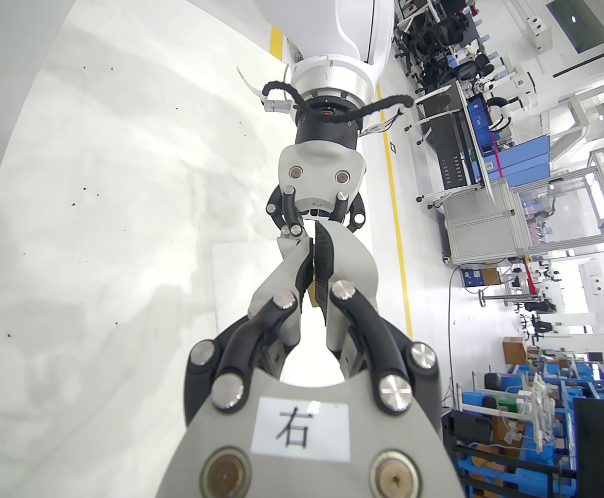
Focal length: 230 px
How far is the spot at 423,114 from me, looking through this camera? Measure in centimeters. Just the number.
372.2
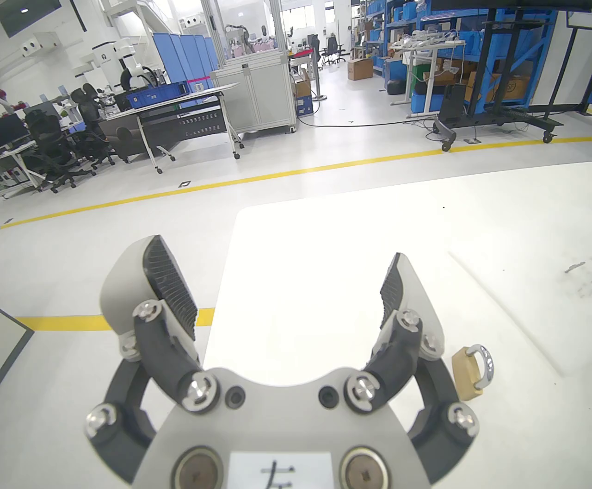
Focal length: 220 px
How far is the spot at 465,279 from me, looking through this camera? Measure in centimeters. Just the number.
30.3
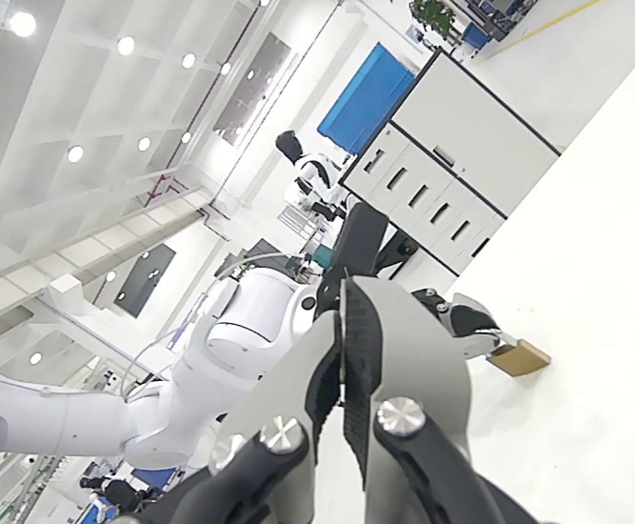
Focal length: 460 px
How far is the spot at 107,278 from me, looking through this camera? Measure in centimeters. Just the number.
603.4
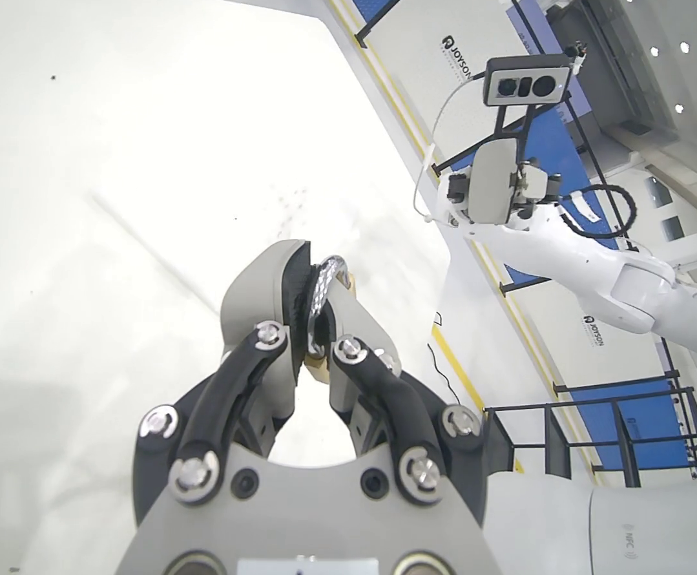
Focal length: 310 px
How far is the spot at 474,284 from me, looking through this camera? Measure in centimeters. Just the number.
308.2
